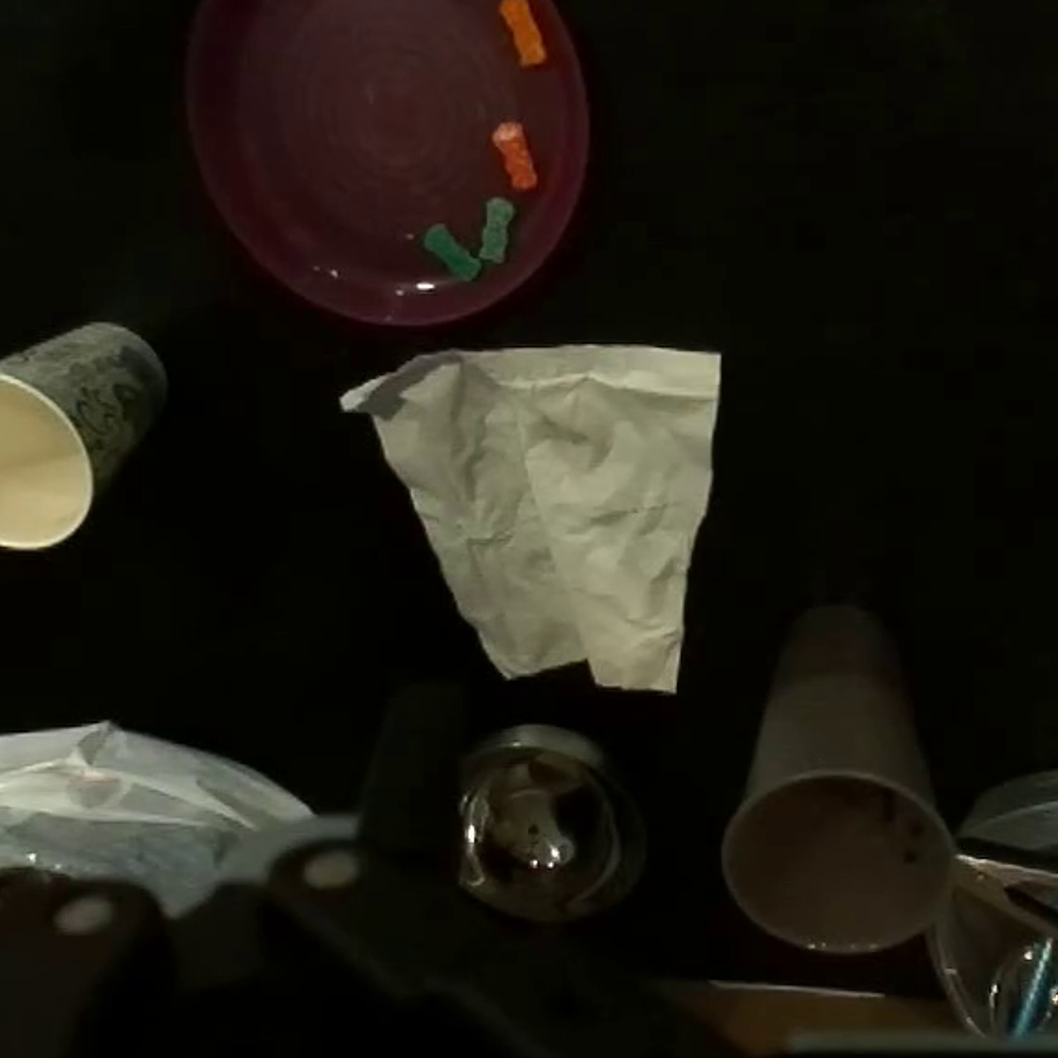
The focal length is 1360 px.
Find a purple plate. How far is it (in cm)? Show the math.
Pixel: (356, 79)
Edges: (190, 124), (586, 124)
Span in pixels = 586 - 190 = 396 px
Actual span ≈ 18.4 cm
Depth = focal length · actual span / span in pixels = 1360 · 18.4 / 396 = 63.2 cm
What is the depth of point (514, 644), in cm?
74.4
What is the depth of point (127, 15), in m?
0.624
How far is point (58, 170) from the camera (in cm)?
66.4
